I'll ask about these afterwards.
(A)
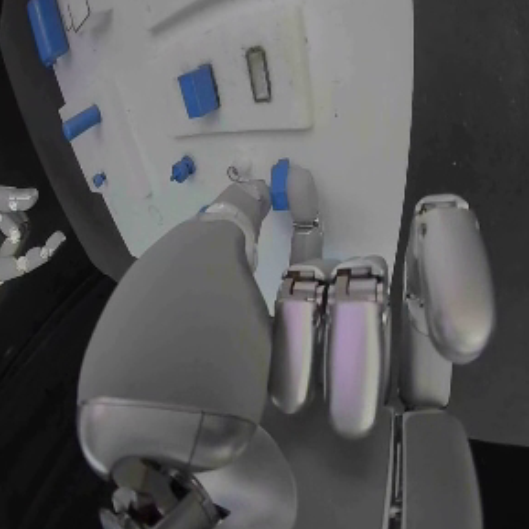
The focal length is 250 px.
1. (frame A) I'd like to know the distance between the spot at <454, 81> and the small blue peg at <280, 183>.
Best guess: 99 millimeters.
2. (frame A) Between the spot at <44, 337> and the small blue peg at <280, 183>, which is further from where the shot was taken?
The spot at <44, 337> sits farther back.
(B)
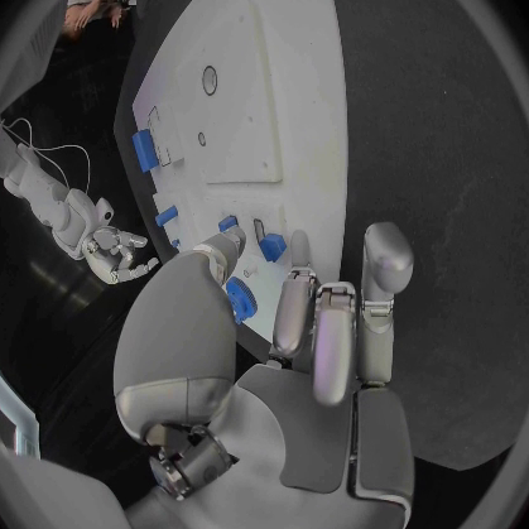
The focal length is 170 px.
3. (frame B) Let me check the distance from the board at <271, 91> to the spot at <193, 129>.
Close to 100 millimeters.
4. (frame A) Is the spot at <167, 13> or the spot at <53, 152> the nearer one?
It looks like the spot at <167, 13> is nearer.
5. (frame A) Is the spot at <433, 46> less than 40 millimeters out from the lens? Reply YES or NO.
NO.
